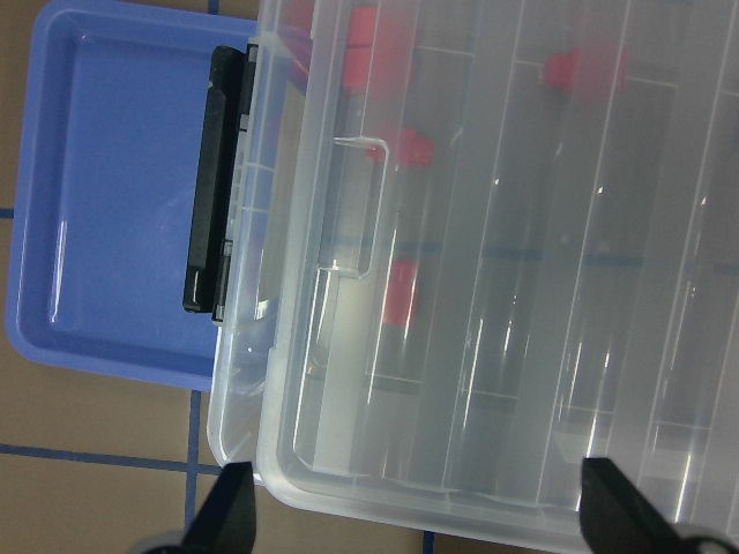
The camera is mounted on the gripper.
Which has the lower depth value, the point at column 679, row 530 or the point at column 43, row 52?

the point at column 679, row 530

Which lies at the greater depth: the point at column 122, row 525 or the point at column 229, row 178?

the point at column 122, row 525

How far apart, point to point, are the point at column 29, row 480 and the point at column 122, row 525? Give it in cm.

10.5 cm

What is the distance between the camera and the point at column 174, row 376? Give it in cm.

50.5 cm

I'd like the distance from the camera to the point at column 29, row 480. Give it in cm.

53.9 cm

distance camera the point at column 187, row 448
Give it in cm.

52.8 cm

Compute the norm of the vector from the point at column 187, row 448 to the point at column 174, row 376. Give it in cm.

7.9 cm

